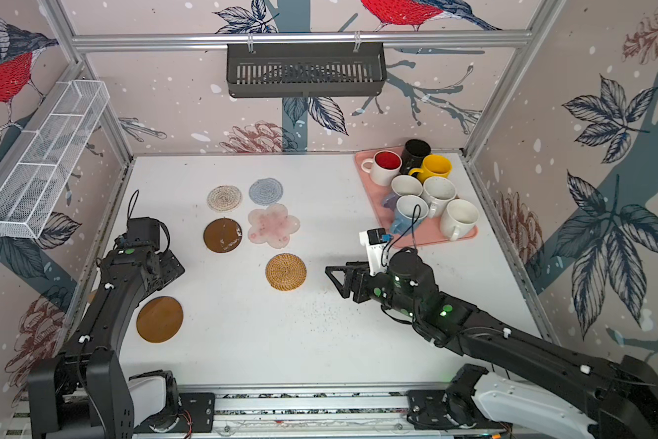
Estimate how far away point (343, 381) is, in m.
0.793
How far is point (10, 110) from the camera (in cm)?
76.9
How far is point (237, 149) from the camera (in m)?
1.270
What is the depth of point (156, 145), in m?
1.245
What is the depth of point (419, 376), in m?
0.799
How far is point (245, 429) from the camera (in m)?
0.730
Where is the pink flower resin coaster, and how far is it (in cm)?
(272, 224), 105.6 cm
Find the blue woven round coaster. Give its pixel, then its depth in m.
(260, 191), 1.124 m
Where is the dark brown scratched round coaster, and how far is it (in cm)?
(221, 235), 102.2 cm
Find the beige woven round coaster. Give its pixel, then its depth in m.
(225, 198), 1.111 m
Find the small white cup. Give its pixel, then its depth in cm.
(402, 185), 105.0 cm
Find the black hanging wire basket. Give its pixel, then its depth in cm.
(356, 69), 96.1 cm
